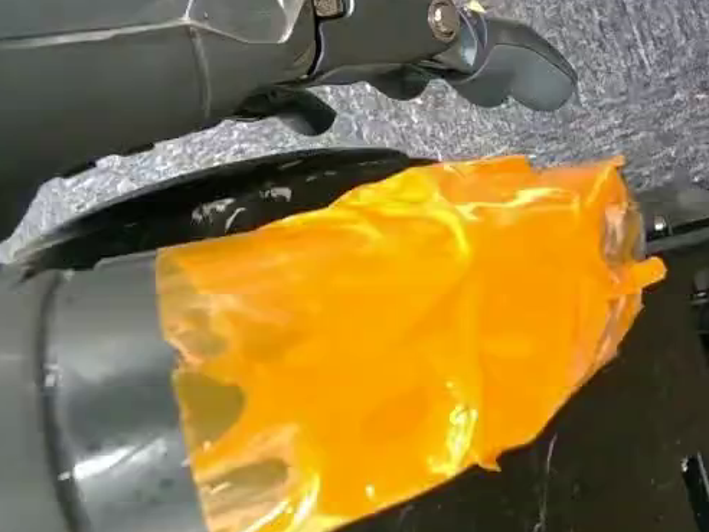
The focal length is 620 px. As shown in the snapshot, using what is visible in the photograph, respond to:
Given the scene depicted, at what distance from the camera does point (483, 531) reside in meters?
0.12

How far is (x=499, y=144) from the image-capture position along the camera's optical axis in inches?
23.79

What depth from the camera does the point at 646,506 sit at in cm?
13.9

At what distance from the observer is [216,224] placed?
0.361 ft

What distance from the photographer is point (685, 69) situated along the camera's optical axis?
50.7 cm

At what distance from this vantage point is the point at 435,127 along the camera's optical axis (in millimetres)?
638

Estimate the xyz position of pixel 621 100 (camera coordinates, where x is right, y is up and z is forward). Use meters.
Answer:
(0.243, 0.151, 0.538)

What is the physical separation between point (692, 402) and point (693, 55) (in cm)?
45.9

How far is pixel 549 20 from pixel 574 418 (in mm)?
523

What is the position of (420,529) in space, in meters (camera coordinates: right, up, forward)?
(0.012, -0.048, 0.113)

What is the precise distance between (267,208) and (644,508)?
11.0 cm

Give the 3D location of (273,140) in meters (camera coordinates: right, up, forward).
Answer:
(-0.094, 0.148, 0.737)

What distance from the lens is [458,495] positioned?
11.6 centimetres

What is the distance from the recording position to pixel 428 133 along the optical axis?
64.4 cm

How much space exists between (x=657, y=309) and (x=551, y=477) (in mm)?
55

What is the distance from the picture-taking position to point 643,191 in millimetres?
536
